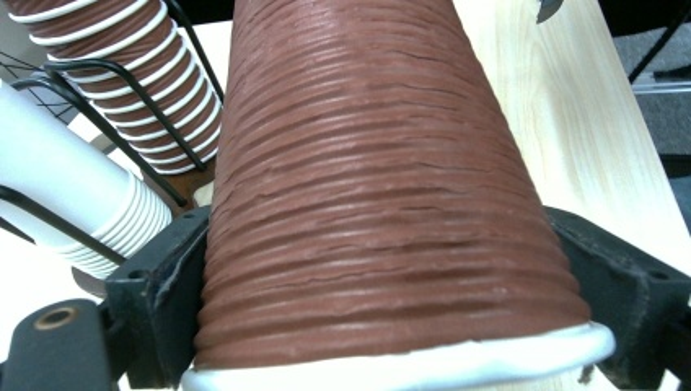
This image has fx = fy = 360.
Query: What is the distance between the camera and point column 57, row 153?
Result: 20.2 centimetres
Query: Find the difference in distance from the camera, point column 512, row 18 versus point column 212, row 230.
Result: 30.4 centimetres
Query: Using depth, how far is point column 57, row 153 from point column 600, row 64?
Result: 41.3 centimetres
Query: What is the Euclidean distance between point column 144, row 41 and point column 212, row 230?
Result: 23.2 centimetres
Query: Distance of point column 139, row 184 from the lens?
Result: 25.6 centimetres
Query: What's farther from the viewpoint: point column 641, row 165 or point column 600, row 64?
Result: point column 600, row 64
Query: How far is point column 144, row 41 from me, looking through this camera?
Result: 24.0 centimetres
